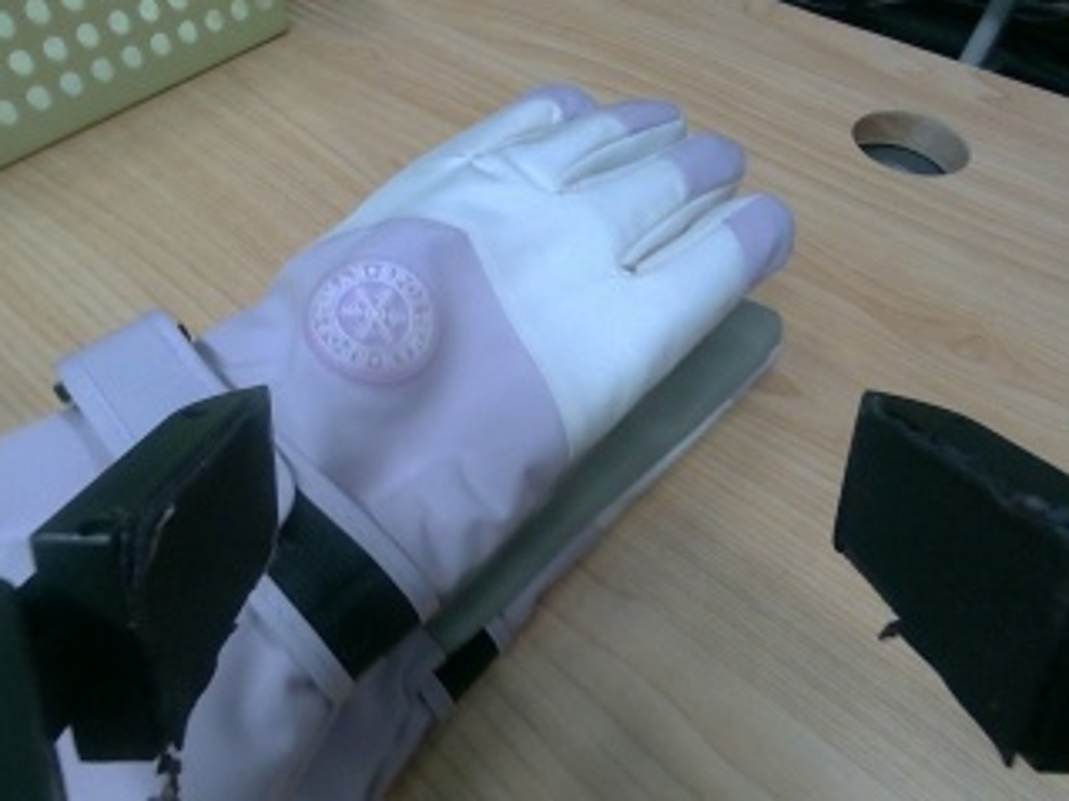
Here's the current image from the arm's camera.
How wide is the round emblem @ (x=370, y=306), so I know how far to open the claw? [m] 0.027 meters
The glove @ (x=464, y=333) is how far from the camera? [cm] 16.2 centimeters
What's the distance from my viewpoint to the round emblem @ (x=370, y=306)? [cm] 15.6 centimeters
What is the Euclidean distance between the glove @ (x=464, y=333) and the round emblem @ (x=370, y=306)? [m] 0.022 meters
